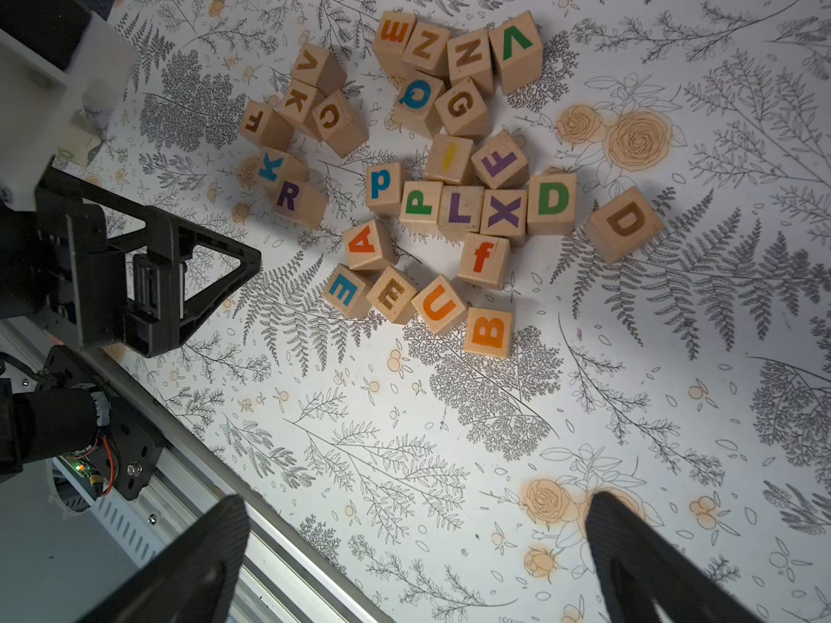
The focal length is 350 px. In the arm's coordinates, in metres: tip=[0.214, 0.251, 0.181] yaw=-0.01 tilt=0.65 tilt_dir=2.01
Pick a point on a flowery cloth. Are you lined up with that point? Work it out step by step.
Flowery cloth: at (700, 381)
Where the gripper would land if lowered straight down: (488, 415)
Offset right in the picture ≈ 0.131 m
Offset up in the picture ≈ 0.026 m
Picture right, in the arm's axes = (cos(yaw), sin(yaw)) = (cos(-0.01), sin(-0.01)) = (1.000, -0.010)
Picture up, in the arm's axes = (-sin(yaw), cos(yaw)) = (0.010, 1.000)
Move = offset right × picture right + offset up × picture up = 0.131 × (1.000, -0.010) + 0.026 × (0.010, 1.000) = (0.131, 0.025) m
Target = tip + move = (0.214, 0.251) + (0.131, 0.025) = (0.345, 0.276) m
Distance to move = √(0.131² + 0.025²) = 0.133 m
Lined up (within 0.02 m)? 0.133 ≥ 0.02, so no
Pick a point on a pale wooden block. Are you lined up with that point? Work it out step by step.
Pale wooden block: at (489, 325)
Where the gripper would land if lowered straight down: (488, 415)
Offset right in the picture ≈ 0.005 m
Offset up in the picture ≈ 0.059 m
Picture right, in the arm's axes = (cos(yaw), sin(yaw)) = (cos(-0.01), sin(-0.01)) = (1.000, -0.010)
Picture up, in the arm's axes = (-sin(yaw), cos(yaw)) = (0.010, 1.000)
Move = offset right × picture right + offset up × picture up = 0.005 × (1.000, -0.010) + 0.059 × (0.010, 1.000) = (0.006, 0.059) m
Target = tip + move = (0.214, 0.251) + (0.006, 0.059) = (0.220, 0.310) m
Distance to move = √(0.006² + 0.059²) = 0.059 m
Lined up (within 0.02 m)? 0.059 ≥ 0.02, so no
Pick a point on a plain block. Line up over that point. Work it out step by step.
Plain block: at (268, 131)
Where the gripper would land if lowered straight down: (488, 415)
Offset right in the picture ≈ -0.182 m
Offset up in the picture ≈ 0.223 m
Picture right, in the arm's axes = (cos(yaw), sin(yaw)) = (cos(-0.01), sin(-0.01)) = (1.000, -0.010)
Picture up, in the arm's axes = (-sin(yaw), cos(yaw)) = (0.010, 1.000)
Move = offset right × picture right + offset up × picture up = -0.182 × (1.000, -0.010) + 0.223 × (0.010, 1.000) = (-0.180, 0.225) m
Target = tip + move = (0.214, 0.251) + (-0.180, 0.225) = (0.034, 0.476) m
Distance to move = √((-0.180)² + 0.225²) = 0.288 m
Lined up to begin with (within 0.02 m)? 0.288 ≥ 0.02, so no
